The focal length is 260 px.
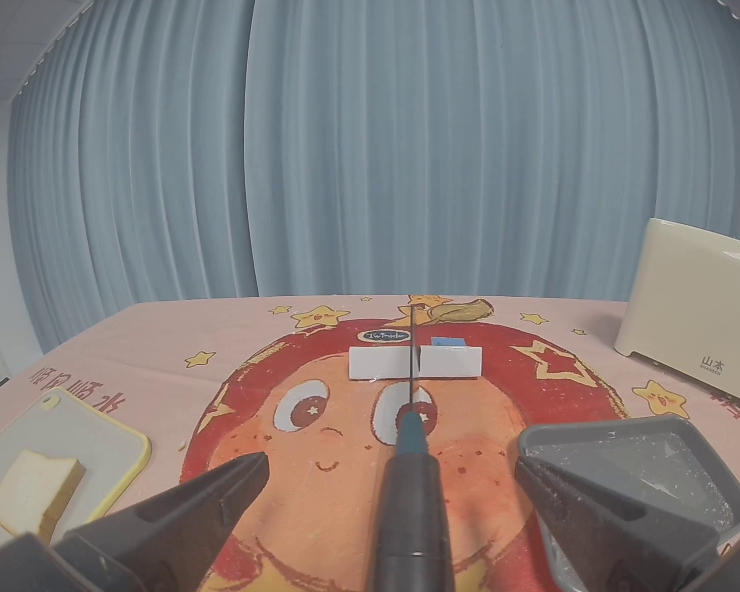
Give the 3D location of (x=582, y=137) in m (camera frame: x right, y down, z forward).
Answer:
(0.742, -0.601, 0.702)

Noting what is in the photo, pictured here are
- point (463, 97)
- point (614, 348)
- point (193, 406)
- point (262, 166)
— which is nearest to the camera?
point (193, 406)

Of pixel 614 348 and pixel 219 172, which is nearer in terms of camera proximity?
pixel 614 348

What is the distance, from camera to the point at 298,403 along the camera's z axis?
19.5 centimetres

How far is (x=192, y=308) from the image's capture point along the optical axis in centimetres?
45.7

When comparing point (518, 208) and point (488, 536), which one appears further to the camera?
point (518, 208)

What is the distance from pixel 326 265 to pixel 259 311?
1.924ft

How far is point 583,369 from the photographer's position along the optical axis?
20.5 centimetres

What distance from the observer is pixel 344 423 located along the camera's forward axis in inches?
6.80

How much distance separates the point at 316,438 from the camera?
0.160 m

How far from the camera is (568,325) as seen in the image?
0.301 meters

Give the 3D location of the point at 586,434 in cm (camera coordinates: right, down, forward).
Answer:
(14.1, 8.8, 12.3)

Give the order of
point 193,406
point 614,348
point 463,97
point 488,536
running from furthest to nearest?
1. point 463,97
2. point 614,348
3. point 193,406
4. point 488,536

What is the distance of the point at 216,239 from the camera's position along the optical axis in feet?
3.214

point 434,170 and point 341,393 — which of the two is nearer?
point 341,393

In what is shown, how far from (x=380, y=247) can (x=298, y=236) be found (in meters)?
0.300

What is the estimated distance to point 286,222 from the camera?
95.5 centimetres

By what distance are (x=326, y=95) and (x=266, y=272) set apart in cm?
67.4

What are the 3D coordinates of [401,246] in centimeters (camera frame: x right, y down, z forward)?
(11.0, -17.5, 91.8)

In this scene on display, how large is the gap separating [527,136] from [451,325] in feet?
2.779

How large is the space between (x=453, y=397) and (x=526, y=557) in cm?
12.5

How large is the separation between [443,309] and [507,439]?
250 millimetres

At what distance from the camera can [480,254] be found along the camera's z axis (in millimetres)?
878
